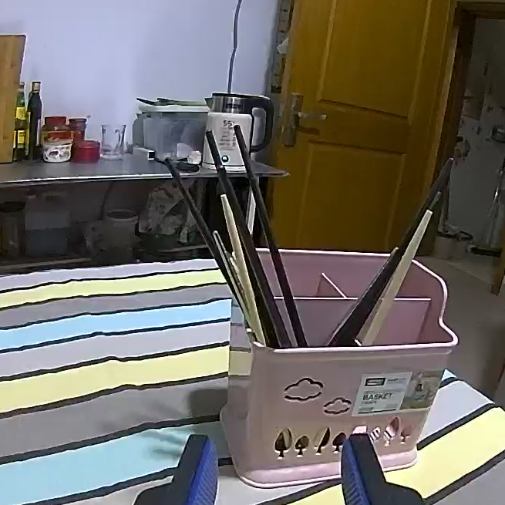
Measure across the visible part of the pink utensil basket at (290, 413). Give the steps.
True size ≈ 17.2 cm
Opposite edges: (334, 477), (344, 253)
Size in pixels = √((344 − 334)² + (477 − 253)²) = 224 px
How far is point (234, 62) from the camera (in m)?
1.665
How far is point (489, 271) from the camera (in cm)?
342.5
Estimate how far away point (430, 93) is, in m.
1.832
